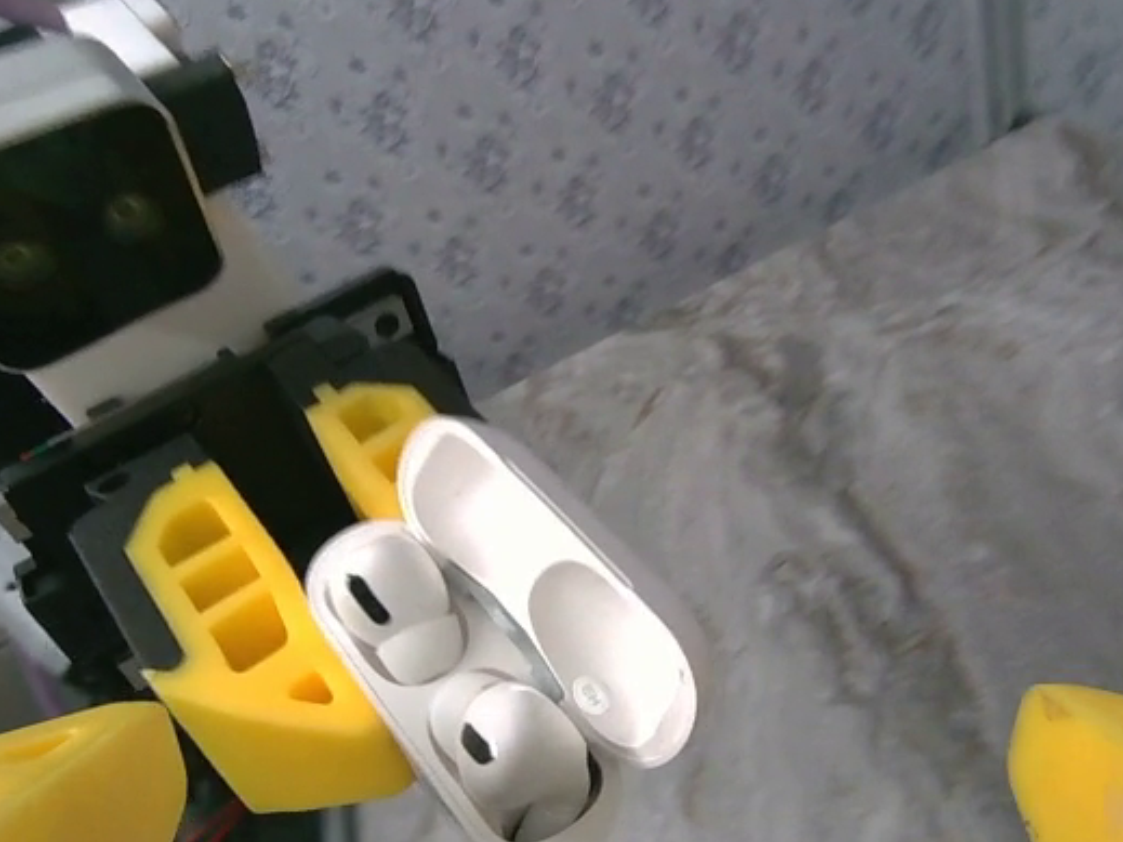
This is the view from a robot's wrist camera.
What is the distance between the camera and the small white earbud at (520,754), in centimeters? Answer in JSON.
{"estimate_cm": 10.4}
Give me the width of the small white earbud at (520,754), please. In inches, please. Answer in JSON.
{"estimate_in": 0.6}
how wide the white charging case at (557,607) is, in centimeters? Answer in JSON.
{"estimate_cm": 5.2}
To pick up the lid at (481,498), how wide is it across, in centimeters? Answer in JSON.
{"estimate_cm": 1.9}
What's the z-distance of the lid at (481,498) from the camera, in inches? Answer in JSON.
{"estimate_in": 4.9}
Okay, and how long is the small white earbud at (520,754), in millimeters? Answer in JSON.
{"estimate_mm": 24}
